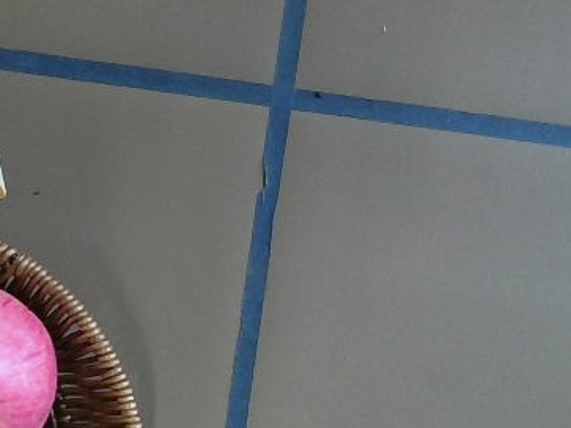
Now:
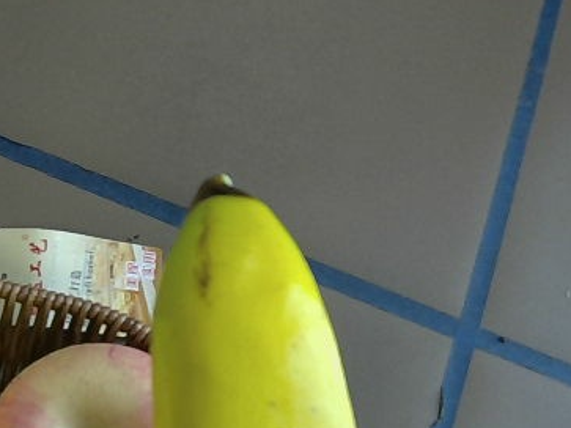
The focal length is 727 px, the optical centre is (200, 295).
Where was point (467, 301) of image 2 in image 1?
[279, 65]
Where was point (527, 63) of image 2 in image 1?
out of view
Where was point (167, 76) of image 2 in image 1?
out of view
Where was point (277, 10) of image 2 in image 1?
out of view
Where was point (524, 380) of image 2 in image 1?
[344, 129]
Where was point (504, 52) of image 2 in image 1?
out of view
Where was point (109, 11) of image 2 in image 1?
out of view
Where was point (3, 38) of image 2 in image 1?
out of view
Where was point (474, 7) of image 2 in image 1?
out of view
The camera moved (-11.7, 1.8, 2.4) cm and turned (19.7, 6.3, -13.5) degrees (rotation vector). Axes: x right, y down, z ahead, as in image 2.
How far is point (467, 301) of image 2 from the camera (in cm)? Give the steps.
In image 1: (279, 65)
Lens distortion: small
Without the rotation = (279, 65) rotated by (-19.7, -6.3, 13.5) degrees = (217, 335)
Parallax in x = 217 - 467 = -250 px
Pixels from centre = 217 - 200 = 17 px
Depth = (focal length * move right - pixels from centre * move ahead) / parallax = (727 * (-11.7) - 17 * 2.4) / (-250) = (-8505.9 - 40.8) / (-250) = -8546.7 / (-250) = 34.2 cm
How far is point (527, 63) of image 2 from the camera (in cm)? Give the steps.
In image 1: out of view, so can't triangulate
Depth ≈ 38.3 cm
